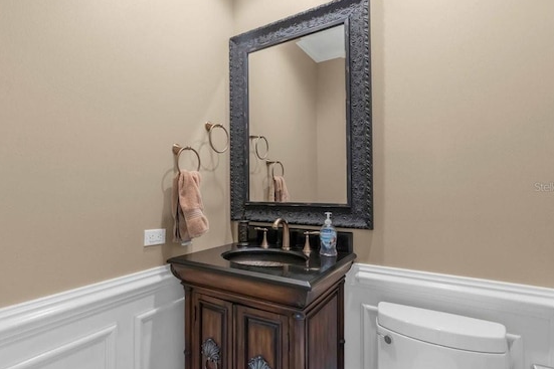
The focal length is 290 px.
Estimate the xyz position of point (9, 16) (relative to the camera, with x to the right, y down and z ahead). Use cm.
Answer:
(-93, -58, 96)

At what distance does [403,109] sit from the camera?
144 cm

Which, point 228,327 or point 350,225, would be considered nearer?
point 228,327

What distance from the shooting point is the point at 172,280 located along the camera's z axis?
58.6 inches

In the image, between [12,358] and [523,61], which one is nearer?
[12,358]

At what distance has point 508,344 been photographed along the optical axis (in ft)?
3.98

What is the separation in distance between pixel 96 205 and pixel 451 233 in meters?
1.57

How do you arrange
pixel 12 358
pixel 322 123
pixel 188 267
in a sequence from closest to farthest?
pixel 12 358, pixel 188 267, pixel 322 123

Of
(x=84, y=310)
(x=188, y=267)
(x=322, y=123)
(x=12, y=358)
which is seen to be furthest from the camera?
(x=322, y=123)

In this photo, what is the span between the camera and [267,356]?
46.8 inches

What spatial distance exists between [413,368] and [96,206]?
1472 millimetres

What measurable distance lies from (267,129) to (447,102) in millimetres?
961

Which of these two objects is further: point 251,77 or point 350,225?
point 251,77

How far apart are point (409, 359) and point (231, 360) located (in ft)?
2.45

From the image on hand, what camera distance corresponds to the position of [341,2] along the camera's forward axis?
1.56 metres

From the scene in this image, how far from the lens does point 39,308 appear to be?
1007 mm

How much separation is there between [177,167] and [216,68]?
722mm

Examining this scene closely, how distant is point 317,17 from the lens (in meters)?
1.64

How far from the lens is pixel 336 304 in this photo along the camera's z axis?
146 cm

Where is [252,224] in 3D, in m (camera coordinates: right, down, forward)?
(-0.16, 0.26, 1.86)

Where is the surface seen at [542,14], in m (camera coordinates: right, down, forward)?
(1.04, -0.67, 1.20)

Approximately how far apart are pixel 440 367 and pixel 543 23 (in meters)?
1.40

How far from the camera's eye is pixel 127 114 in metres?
1.32
